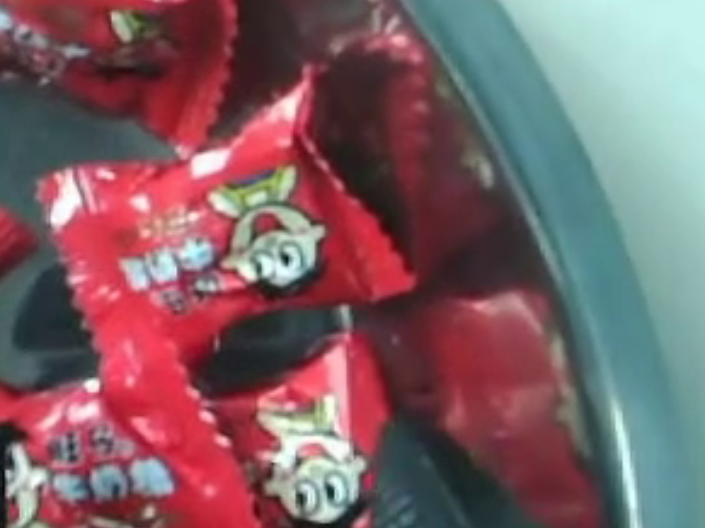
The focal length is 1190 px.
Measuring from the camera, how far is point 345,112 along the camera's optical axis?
15.2 centimetres

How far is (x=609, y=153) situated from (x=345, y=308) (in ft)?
0.146

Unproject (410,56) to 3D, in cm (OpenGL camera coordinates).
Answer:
(0.6, 2.3, -13.3)

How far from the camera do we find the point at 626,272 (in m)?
0.130

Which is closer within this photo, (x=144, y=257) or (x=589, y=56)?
(x=144, y=257)

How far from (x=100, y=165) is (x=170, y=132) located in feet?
0.037

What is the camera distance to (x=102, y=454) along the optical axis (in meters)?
0.146

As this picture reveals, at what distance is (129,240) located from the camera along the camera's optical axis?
0.150 meters

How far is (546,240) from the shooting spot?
12.9 cm

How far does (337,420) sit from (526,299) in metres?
0.032

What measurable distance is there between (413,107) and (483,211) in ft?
0.048

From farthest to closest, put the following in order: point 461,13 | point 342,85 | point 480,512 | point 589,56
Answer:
point 589,56
point 342,85
point 461,13
point 480,512

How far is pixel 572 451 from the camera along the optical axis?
136mm

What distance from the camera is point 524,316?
5.39 inches

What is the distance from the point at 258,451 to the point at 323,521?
1.2 cm

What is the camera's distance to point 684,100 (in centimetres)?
17.6

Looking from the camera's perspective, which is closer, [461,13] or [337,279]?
[461,13]

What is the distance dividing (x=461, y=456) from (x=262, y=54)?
6.6 cm

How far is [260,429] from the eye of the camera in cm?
15.2

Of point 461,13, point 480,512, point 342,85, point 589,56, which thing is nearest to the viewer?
point 480,512

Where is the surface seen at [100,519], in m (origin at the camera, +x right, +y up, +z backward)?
(-0.031, -0.032, -0.147)

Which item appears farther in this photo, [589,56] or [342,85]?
[589,56]

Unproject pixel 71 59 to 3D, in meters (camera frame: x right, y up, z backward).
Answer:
(-0.036, 0.026, -0.150)
